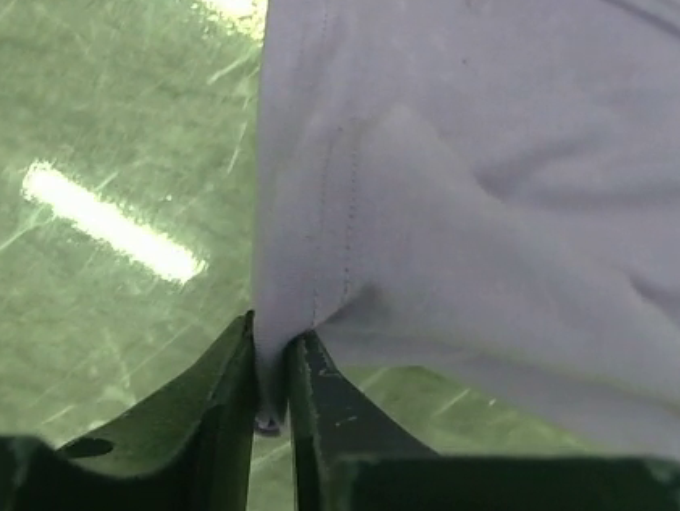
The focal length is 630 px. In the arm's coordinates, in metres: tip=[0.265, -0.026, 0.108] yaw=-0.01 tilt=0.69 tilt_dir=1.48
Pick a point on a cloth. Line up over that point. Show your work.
Cloth: pixel (538, 120)
Where the gripper would land: (273, 333)
Offset right in the image ≈ 0.102 m
Offset up in the image ≈ 0.052 m
Image right, in the arm's axes = (cos(yaw), sin(yaw)) = (cos(-0.01), sin(-0.01)) = (1.000, -0.010)
Image up, in the arm's axes = (-sin(yaw), cos(yaw)) = (0.010, 1.000)
Move = offset right * image right + offset up * image up = 0.102 * (1.000, -0.010) + 0.052 * (0.010, 1.000) = (0.103, 0.051) m
Target = tip + move = (0.265, -0.026) + (0.103, 0.051) = (0.368, 0.025) m
Distance to move = sqrt(0.103^2 + 0.051^2) = 0.115 m
Already lined up (within 0.02 m)? 0.115 >= 0.02, so no
